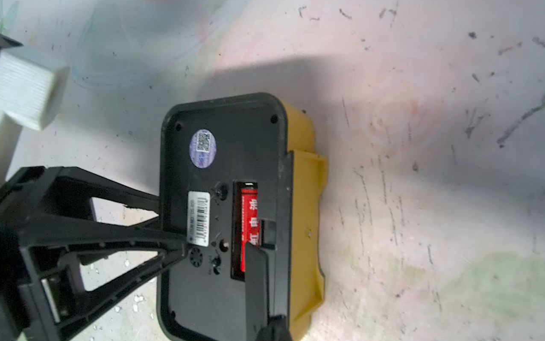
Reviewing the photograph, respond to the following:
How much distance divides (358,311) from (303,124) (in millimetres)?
107

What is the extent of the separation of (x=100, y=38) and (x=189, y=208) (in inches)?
9.72

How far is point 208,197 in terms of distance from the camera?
183 mm

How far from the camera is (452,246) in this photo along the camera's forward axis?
14.9 centimetres

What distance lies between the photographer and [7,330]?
0.138 metres

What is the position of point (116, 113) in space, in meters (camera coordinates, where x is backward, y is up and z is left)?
(-0.298, 0.055, 0.163)

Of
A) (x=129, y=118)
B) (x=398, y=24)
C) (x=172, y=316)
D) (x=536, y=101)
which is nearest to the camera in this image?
(x=536, y=101)

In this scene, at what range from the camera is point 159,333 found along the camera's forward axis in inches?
10.06

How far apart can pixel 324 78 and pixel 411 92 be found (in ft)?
0.171

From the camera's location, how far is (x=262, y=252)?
15.6 cm

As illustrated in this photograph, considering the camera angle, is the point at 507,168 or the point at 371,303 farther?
the point at 371,303

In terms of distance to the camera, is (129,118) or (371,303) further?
(129,118)

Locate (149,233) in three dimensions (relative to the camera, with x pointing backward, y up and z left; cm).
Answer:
(-17.5, -3.6, 7.6)

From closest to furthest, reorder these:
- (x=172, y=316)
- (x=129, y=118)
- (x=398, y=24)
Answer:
(x=398, y=24) → (x=172, y=316) → (x=129, y=118)

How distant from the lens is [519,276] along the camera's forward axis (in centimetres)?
13.6

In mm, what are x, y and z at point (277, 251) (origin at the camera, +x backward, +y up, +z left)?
(-150, -39, -2)

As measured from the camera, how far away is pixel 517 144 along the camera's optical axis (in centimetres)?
13.8

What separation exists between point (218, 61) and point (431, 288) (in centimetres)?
20.3

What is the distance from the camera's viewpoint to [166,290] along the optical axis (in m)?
0.196

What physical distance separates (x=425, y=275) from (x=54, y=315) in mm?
197

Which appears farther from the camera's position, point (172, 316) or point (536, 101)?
point (172, 316)

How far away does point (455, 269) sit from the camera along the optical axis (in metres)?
0.148

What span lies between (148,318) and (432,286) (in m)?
0.238
